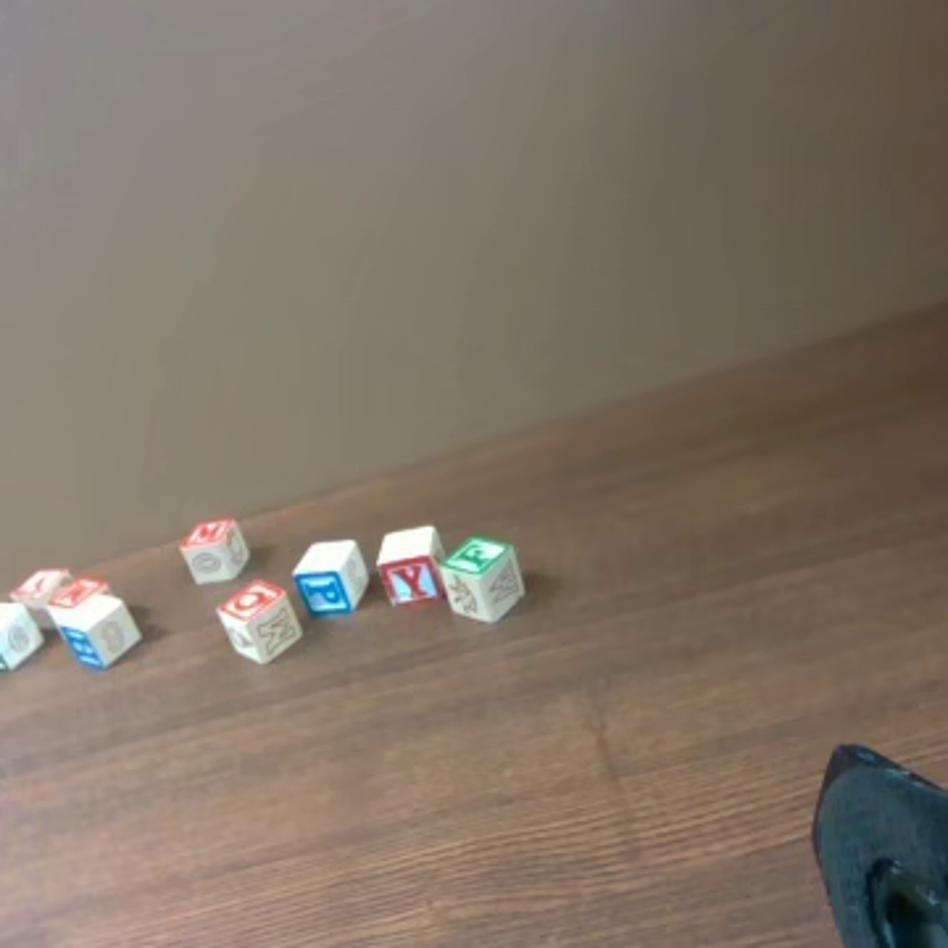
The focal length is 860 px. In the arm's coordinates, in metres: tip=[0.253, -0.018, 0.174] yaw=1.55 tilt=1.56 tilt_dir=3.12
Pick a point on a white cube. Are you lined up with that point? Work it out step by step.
White cube: pixel (259, 614)
Spot straight below the gripper: below the image
Offset right in the image: about -0.130 m
Offset up in the image: about 0.309 m
Image right, in the arm's axes = (cos(yaw), sin(yaw)) = (cos(1.55), sin(1.55)) = (0.021, 1.000)
Image up, in the arm's axes = (-sin(yaw), cos(yaw)) = (-1.000, 0.021)
Move = offset right * image right + offset up * image up = -0.130 * (0.021, 1.000) + 0.309 * (-1.000, 0.021) = (-0.312, -0.124) m
New position = tip + move = (0.253, -0.018) + (-0.312, -0.124) = (-0.059, -0.142) m
Distance to move = sqrt((-0.312)^2 + (-0.124)^2) = 0.336 m
Lined up (within 0.02 m)? 0.336 >= 0.02, so no
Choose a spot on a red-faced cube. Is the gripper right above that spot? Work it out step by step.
Red-faced cube: pixel (409, 551)
Spot straight below the gripper: below the image
Offset right in the image: about -0.046 m
Offset up in the image: about 0.330 m
Image right, in the arm's axes = (cos(yaw), sin(yaw)) = (cos(1.55), sin(1.55)) = (0.021, 1.000)
Image up, in the arm's axes = (-sin(yaw), cos(yaw)) = (-1.000, 0.021)
Move = offset right * image right + offset up * image up = -0.046 * (0.021, 1.000) + 0.330 * (-1.000, 0.021) = (-0.331, -0.039) m
New position = tip + move = (0.253, -0.018) + (-0.331, -0.039) = (-0.078, -0.057) m
Distance to move = sqrt((-0.331)^2 + (-0.039)^2) = 0.333 m
Lined up (within 0.02 m)? 0.333 >= 0.02, so no
